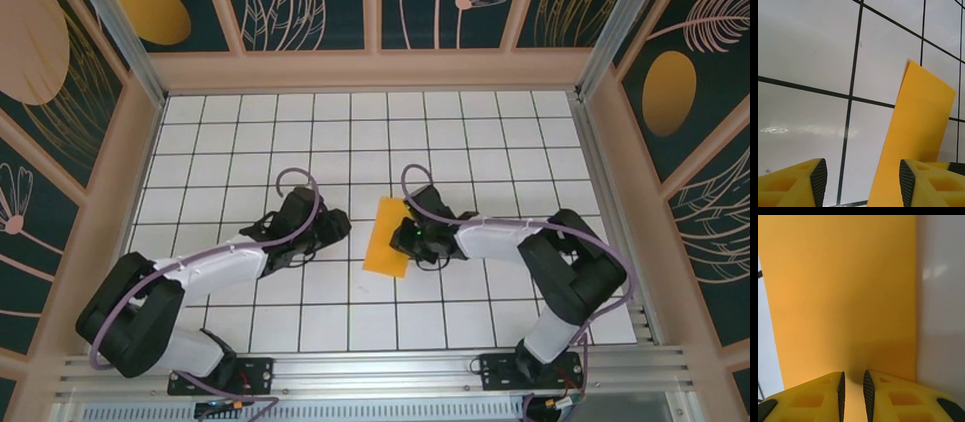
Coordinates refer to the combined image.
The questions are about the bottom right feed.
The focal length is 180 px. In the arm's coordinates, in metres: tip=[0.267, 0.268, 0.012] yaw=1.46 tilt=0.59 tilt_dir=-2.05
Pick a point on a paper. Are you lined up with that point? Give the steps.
Paper: at (839, 283)
Spot straight below the gripper: (857, 379)
Error right in the image ≈ -0.008 m
Error up in the image ≈ 0.048 m
Image right, in the arm's axes = (cos(yaw), sin(yaw)) = (cos(1.46), sin(1.46)) = (0.111, 0.994)
Image up, in the arm's axes = (-sin(yaw), cos(yaw)) = (-0.994, 0.111)
Move = error right * image right + error up * image up = -0.008 * (0.111, 0.994) + 0.048 * (-0.994, 0.111) = (-0.049, -0.003) m
New position = tip + move = (0.267, 0.268) + (-0.049, -0.003) = (0.218, 0.265) m
Distance to move = sqrt((-0.049)^2 + (-0.003)^2) = 0.049 m
Lined up (within 0.02 m)? 0.049 >= 0.02, so no
